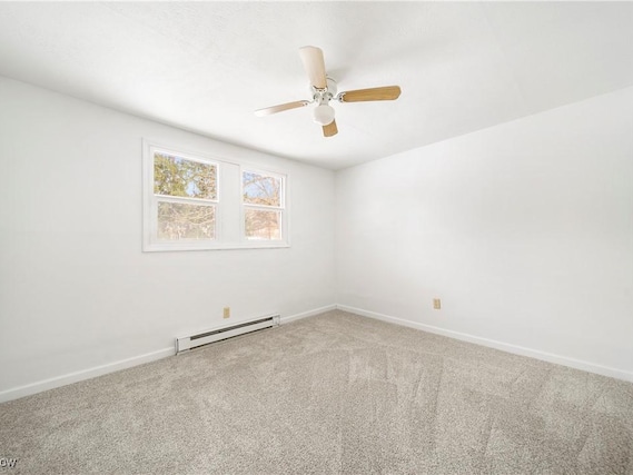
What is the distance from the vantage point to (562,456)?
1484 mm

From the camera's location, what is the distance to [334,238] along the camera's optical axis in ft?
15.2

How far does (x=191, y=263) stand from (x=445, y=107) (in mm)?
2983

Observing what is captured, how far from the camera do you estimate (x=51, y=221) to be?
6.98 ft

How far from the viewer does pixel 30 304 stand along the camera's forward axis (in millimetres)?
2033

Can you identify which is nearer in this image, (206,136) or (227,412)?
(227,412)

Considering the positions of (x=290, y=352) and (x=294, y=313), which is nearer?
(x=290, y=352)

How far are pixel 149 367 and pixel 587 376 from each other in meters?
3.81

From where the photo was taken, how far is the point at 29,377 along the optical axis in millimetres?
2025

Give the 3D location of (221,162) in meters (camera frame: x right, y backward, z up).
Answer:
(-1.15, -3.24, 0.90)

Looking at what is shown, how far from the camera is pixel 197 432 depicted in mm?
1646

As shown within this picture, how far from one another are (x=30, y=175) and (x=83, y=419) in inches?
72.5

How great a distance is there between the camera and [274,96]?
2.25 m

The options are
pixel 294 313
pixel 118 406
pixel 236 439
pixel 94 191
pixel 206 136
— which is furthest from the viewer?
pixel 294 313

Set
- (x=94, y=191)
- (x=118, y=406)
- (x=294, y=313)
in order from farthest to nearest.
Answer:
(x=294, y=313) > (x=94, y=191) > (x=118, y=406)

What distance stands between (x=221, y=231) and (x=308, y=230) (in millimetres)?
1431

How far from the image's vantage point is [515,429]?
1679mm

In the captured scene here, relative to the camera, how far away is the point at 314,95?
77.9 inches

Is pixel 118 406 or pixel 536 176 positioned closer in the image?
pixel 118 406

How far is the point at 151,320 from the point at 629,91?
15.1 feet

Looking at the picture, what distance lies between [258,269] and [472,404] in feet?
8.52

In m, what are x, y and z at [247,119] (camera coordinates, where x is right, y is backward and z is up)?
(-0.68, -2.65, 1.16)

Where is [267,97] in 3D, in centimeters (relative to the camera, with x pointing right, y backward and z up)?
(-41, -226, 117)
